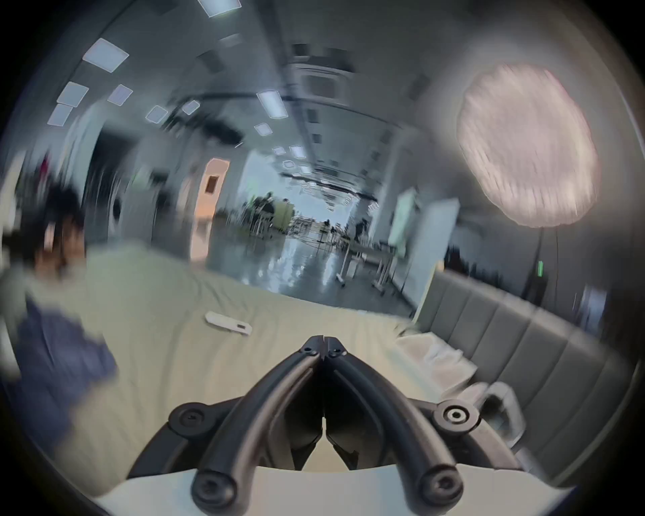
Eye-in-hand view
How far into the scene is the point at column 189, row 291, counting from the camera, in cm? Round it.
Approximately 76cm.
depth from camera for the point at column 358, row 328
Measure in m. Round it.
It's roughly 0.84m from the lens.
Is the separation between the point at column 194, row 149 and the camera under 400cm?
No
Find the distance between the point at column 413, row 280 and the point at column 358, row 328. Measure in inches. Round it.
Just about 116in.
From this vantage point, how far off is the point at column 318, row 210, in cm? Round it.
670cm, roughly.
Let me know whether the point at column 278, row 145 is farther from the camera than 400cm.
Yes
